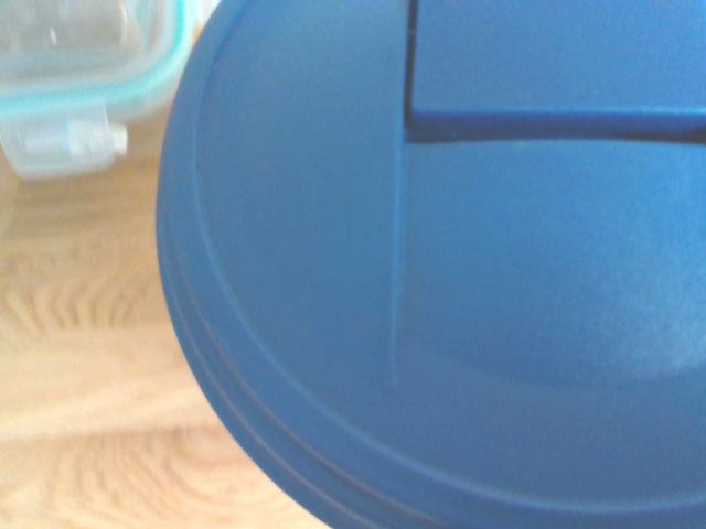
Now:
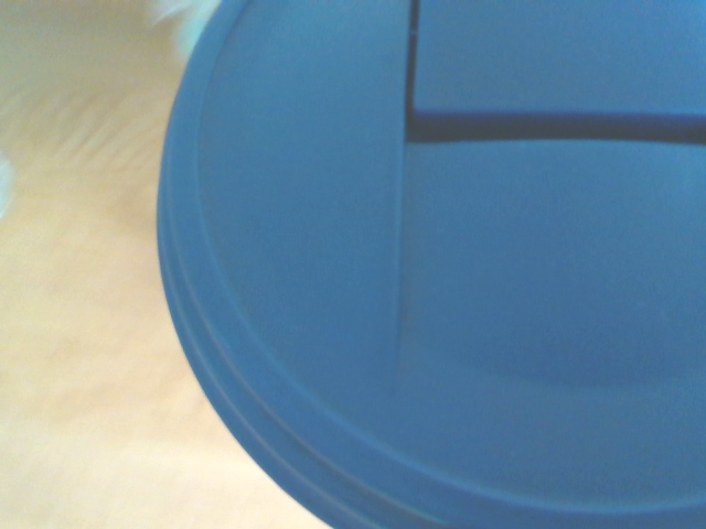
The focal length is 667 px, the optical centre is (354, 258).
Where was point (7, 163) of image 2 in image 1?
out of view
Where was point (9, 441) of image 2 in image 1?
out of view
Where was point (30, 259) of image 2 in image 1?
out of view
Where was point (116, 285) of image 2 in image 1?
out of view
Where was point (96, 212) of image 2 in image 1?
out of view
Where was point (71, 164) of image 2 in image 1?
out of view
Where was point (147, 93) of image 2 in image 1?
out of view
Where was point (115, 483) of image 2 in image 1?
out of view
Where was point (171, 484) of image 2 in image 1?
out of view
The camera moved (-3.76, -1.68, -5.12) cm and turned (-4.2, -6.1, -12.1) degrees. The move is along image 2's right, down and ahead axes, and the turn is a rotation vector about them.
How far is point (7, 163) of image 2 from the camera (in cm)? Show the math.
In image 1: out of view, so can't triangulate
Depth ≈ 41.7 cm
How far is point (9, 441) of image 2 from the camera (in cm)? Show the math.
In image 1: out of view, so can't triangulate
Depth ≈ 35.8 cm
